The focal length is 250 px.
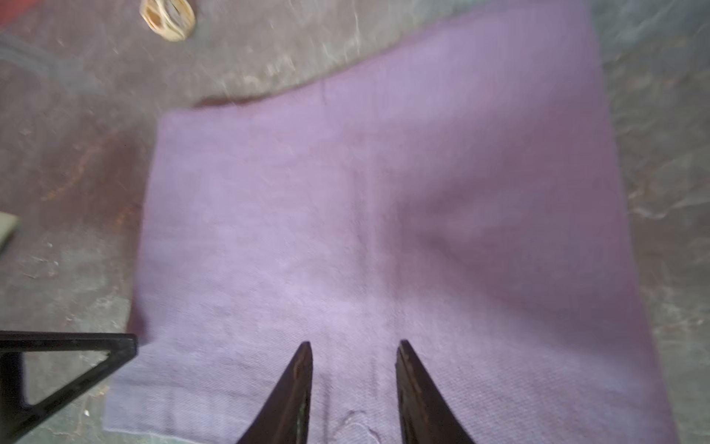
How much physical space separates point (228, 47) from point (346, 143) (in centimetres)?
16.4

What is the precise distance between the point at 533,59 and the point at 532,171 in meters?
0.06

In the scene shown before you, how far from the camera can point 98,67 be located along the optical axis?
323 millimetres

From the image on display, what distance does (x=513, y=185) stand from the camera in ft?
0.49

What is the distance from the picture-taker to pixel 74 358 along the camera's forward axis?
1.010 feet

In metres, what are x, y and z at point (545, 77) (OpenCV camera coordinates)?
(0.116, -0.076, 0.148)

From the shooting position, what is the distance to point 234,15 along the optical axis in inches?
9.52

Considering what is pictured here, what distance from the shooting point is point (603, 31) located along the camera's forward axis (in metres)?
0.14

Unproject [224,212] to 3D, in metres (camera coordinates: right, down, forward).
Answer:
(-0.100, -0.002, 0.198)

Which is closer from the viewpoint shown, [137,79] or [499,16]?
[499,16]

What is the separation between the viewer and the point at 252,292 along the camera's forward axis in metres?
0.17

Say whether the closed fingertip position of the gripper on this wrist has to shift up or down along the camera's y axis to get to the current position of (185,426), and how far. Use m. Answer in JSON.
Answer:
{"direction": "down", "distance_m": 0.075}

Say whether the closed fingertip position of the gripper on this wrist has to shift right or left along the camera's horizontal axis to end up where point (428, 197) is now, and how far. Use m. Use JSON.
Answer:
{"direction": "right", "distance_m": 0.051}

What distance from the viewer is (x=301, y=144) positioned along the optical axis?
0.20 meters

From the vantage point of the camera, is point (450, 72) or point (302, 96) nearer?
point (450, 72)

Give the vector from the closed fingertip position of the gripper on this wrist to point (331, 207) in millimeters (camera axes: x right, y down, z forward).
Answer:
(-13, -56, 81)

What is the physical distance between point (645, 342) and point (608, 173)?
83 millimetres

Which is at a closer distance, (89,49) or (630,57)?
(630,57)

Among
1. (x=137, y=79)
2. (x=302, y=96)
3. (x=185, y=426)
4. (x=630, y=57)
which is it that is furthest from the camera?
(x=137, y=79)

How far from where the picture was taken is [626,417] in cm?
12.6

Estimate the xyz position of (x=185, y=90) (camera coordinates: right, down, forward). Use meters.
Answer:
(-0.172, -0.121, 0.259)

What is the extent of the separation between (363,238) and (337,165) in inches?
2.20

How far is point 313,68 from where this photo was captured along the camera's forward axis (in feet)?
0.67

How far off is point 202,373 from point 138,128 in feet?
0.89

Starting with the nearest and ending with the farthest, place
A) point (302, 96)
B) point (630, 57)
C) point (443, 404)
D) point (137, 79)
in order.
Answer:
point (443, 404)
point (630, 57)
point (302, 96)
point (137, 79)

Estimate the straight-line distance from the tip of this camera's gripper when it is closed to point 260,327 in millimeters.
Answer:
89

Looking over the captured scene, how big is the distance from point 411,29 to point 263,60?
0.430 feet
